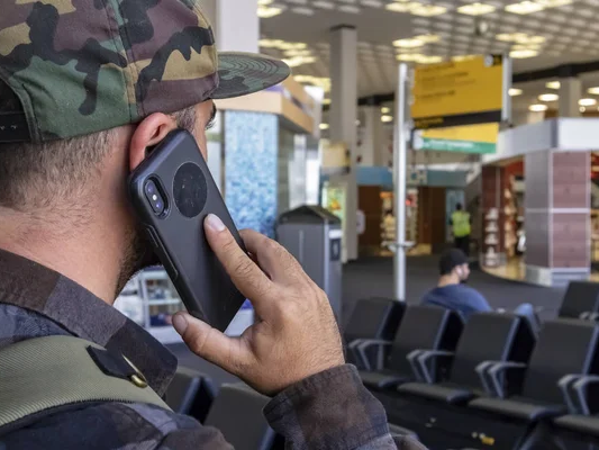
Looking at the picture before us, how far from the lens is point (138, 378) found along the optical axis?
63 cm

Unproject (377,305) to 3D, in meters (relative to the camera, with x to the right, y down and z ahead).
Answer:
(0.56, 0.58, 5.97)

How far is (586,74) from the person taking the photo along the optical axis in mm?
23552

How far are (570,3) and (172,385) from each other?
49.3 ft

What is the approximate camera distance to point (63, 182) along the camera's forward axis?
725 mm

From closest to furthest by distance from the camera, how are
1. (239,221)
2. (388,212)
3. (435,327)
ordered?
(435,327) → (239,221) → (388,212)

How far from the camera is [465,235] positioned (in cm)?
2205

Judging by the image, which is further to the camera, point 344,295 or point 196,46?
point 344,295

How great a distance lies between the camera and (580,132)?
15.2 m

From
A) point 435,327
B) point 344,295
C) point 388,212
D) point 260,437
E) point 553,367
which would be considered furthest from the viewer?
point 388,212

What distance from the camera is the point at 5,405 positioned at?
538 millimetres

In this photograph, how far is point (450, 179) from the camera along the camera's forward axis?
29.3 m

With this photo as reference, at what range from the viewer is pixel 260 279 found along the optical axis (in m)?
0.82

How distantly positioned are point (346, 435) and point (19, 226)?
35 cm

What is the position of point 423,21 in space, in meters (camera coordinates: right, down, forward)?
(2.70, -4.44, 17.95)

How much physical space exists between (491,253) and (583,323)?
16.3 metres

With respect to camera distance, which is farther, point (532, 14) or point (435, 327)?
point (532, 14)

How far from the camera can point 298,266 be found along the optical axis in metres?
0.86

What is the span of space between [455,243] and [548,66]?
6347mm

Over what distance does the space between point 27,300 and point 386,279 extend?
1626 cm

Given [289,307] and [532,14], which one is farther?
[532,14]

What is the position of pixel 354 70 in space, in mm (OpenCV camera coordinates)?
(1346, -3775, 20051)

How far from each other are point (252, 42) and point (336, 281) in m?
2.68
